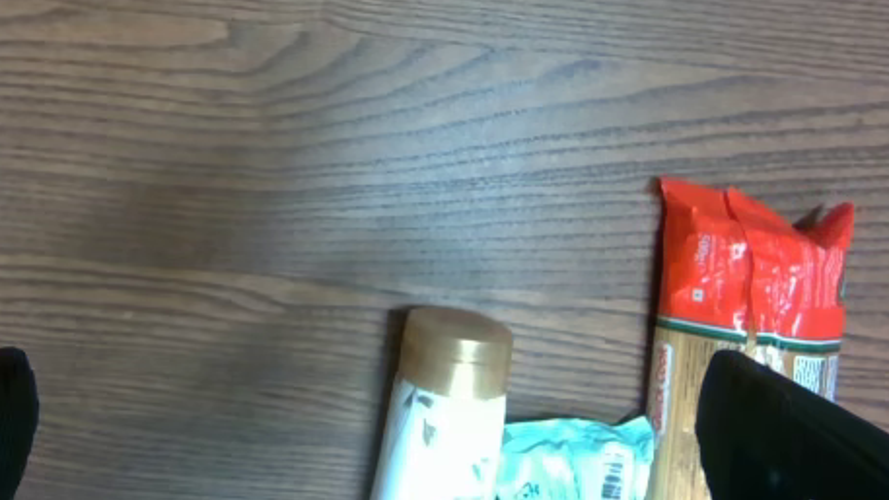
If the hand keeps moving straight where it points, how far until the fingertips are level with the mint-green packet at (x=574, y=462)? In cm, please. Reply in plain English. Projected onto the approach axis, the distance from the fingertips to the mint-green packet at (x=574, y=462) comes to 12.3 cm.
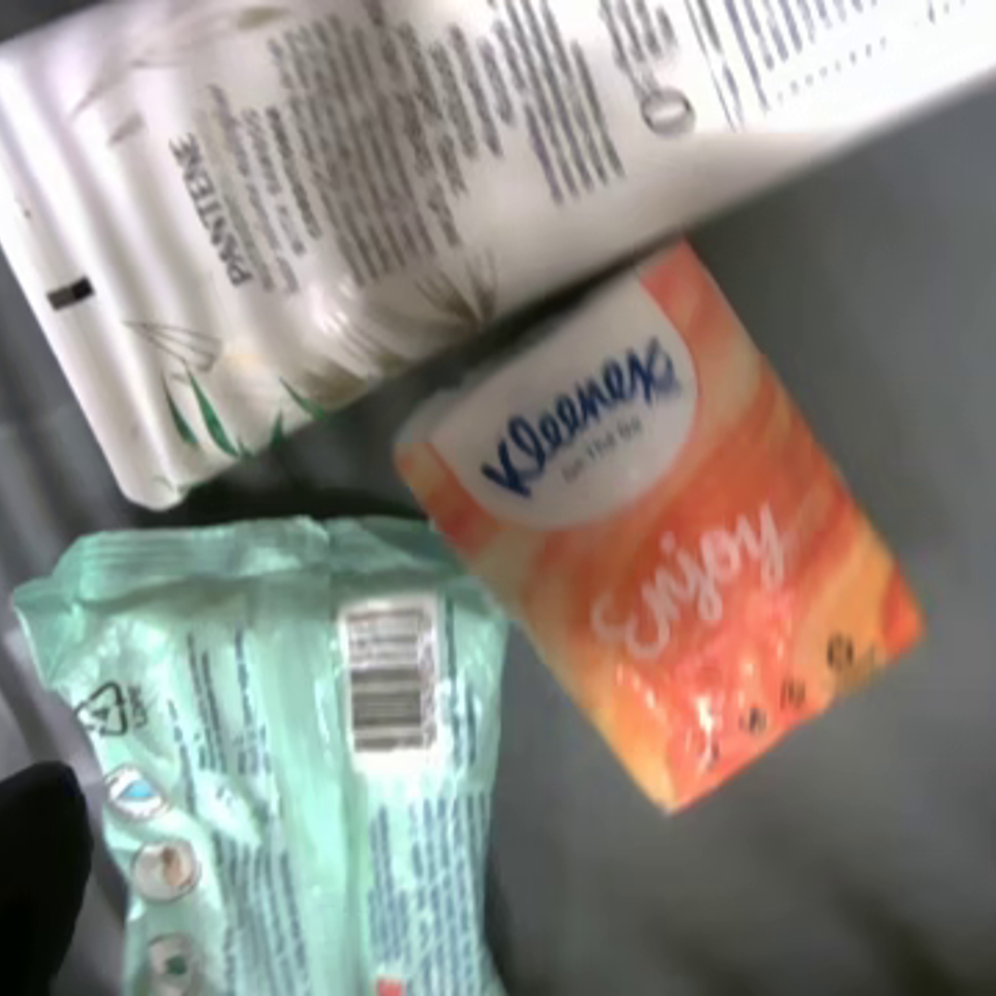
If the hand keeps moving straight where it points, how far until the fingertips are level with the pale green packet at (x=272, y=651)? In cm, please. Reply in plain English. Projected onto the approach axis, the distance from the fingertips to the pale green packet at (x=272, y=651) comes to 4.9 cm.
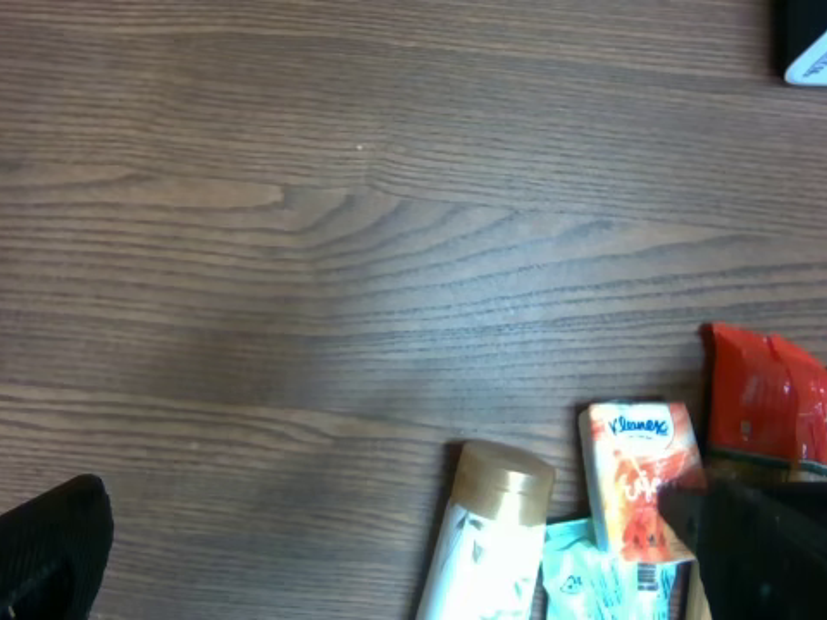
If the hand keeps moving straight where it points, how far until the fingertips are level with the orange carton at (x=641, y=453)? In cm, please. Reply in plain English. Projected onto the approach axis, the distance from the fingertips to the orange carton at (x=641, y=453) comes to 14.9 cm.
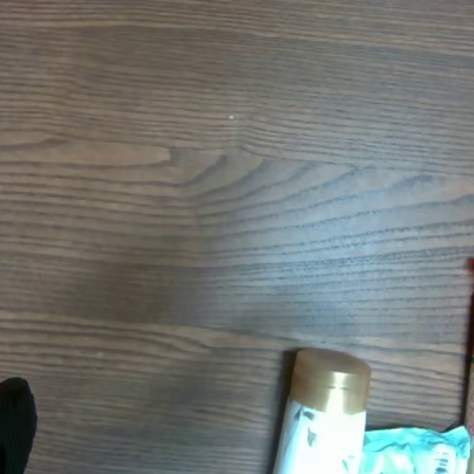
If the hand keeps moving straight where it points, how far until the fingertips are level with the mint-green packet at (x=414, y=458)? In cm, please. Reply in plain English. Projected onto the approach axis, the distance from the fingertips to the mint-green packet at (x=414, y=458) comes to 12.3 cm.
